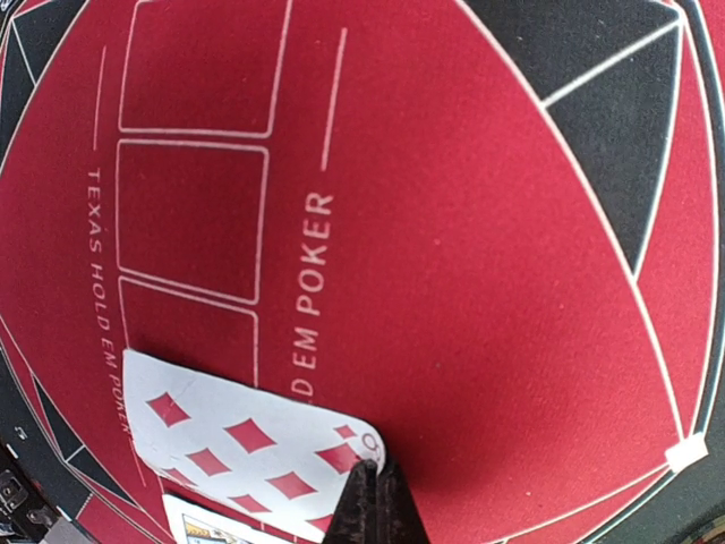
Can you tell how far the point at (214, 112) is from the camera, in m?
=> 0.072 m
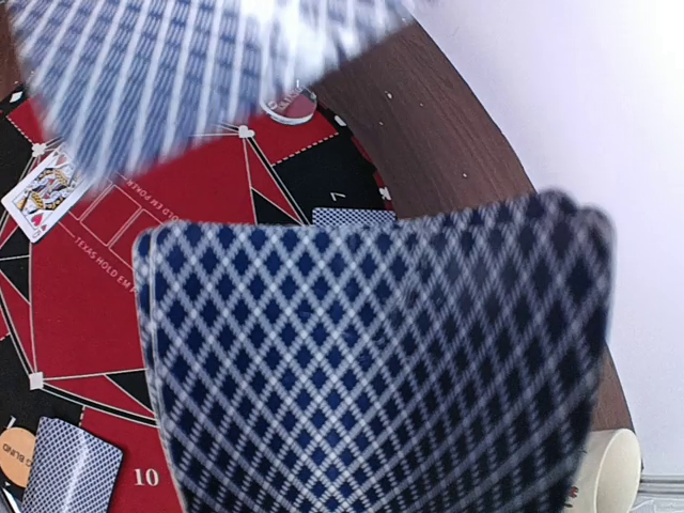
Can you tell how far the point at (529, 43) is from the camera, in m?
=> 0.411 m
